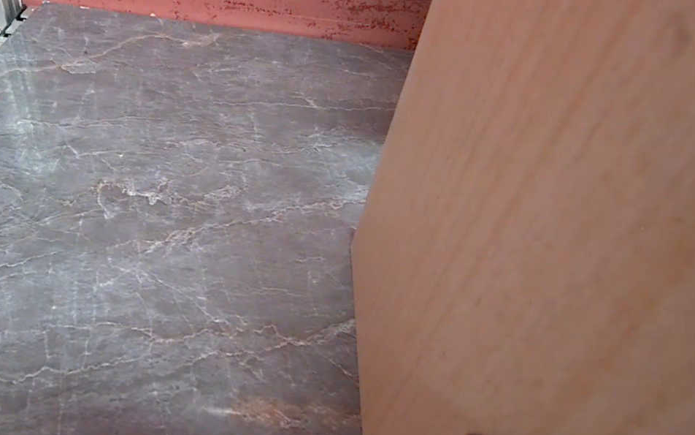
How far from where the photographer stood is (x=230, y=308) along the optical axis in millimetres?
224

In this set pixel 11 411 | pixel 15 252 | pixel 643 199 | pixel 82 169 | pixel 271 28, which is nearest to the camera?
pixel 643 199

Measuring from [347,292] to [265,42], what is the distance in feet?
0.75

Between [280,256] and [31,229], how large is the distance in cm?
12.9

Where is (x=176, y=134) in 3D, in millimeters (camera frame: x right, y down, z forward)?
(-108, -49, 295)

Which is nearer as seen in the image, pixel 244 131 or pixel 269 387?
pixel 269 387

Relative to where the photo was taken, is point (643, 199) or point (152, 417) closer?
point (643, 199)

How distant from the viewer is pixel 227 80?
1.132ft

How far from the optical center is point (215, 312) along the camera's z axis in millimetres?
220

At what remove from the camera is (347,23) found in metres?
0.44

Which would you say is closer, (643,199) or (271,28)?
(643,199)

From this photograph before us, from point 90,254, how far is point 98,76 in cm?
15.6

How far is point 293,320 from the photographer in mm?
229

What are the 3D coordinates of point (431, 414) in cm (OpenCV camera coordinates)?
(2.0, 4.8, 14.4)

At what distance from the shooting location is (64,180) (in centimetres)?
24.7

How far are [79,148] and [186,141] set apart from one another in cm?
6.6

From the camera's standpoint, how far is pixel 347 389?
21.5 centimetres

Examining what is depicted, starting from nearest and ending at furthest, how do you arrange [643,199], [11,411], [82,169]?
[643,199], [11,411], [82,169]

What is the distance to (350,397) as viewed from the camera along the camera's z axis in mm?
213

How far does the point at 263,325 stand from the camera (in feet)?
0.73

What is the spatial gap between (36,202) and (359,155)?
0.19 m

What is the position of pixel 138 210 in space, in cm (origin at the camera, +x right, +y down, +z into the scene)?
(-11.2, -0.3, 24.7)

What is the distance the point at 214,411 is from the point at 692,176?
16.9cm
